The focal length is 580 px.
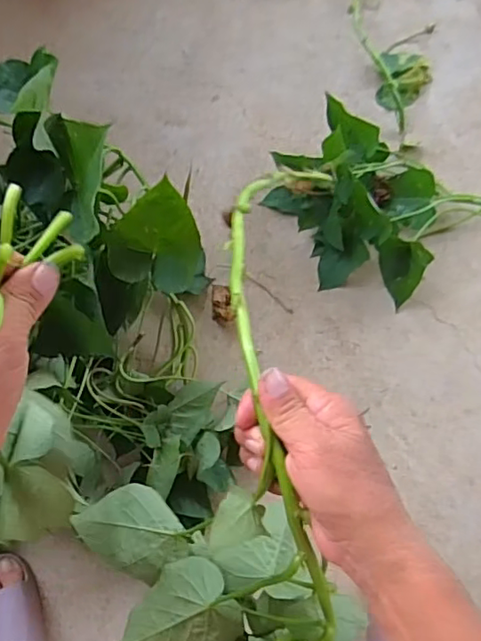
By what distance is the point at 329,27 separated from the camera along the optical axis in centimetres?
93.4

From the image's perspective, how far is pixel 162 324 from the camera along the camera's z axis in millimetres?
758

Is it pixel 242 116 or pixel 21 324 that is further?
pixel 242 116

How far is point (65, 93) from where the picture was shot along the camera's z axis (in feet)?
2.84

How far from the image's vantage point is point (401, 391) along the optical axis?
2.506 ft

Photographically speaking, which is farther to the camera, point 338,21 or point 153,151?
point 338,21

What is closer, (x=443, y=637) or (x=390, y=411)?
(x=443, y=637)

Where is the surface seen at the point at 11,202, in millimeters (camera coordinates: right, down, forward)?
(-109, -54, 280)

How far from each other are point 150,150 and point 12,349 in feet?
2.07

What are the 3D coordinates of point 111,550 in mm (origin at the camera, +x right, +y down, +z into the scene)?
(-111, 197, 464)

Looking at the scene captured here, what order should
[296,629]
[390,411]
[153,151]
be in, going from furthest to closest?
1. [153,151]
2. [390,411]
3. [296,629]

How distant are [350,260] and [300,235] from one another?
7.7 centimetres

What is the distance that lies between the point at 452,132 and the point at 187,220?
20.32 inches

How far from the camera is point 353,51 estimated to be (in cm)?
92.5

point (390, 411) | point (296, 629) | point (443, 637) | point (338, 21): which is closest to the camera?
point (443, 637)

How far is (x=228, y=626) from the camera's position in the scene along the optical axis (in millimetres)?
436

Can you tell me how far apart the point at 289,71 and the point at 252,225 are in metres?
0.24

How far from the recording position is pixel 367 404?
29.89 inches

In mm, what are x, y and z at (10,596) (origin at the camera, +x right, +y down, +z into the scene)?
(-275, 328, 626)

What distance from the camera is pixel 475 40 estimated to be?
93.3 centimetres

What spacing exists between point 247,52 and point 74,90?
0.832ft

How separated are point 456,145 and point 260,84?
286 millimetres

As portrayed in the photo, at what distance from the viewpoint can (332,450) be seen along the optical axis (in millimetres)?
289
